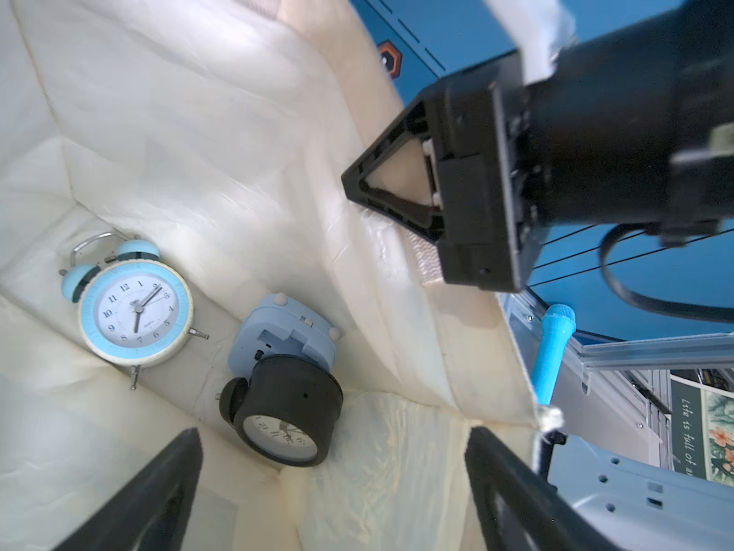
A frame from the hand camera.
Cutting the print down the middle and keeping only the left piece, would you still have most of the light-blue twin-bell clock at (135, 310)?
Yes.
In the camera's image, would moving the black round alarm clock at (288, 420) straight to the right head it toward the light-blue twin-bell clock at (135, 310)?
No.
If the photo were read like a map with north at the top, which of the black round alarm clock at (288, 420) or the light-blue twin-bell clock at (135, 310) would be further north?
The light-blue twin-bell clock.
